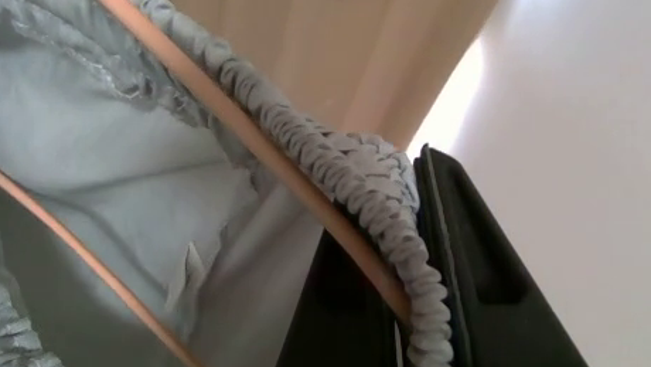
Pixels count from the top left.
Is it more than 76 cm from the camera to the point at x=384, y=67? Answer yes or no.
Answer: Yes
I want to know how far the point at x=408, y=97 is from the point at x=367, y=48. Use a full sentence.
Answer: The point at x=367, y=48 lies at a distance from the point at x=408, y=97 of about 19 cm.
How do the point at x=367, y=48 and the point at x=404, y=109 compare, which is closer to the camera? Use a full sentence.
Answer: Between the point at x=367, y=48 and the point at x=404, y=109, the one closer to the camera is the point at x=367, y=48.
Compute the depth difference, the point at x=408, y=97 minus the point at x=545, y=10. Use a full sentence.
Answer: From the camera, the point at x=408, y=97 is more distant than the point at x=545, y=10 by 29 cm.
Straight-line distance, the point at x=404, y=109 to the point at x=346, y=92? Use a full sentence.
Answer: In the real scene, the point at x=404, y=109 and the point at x=346, y=92 are separated by 17 cm, point to point.
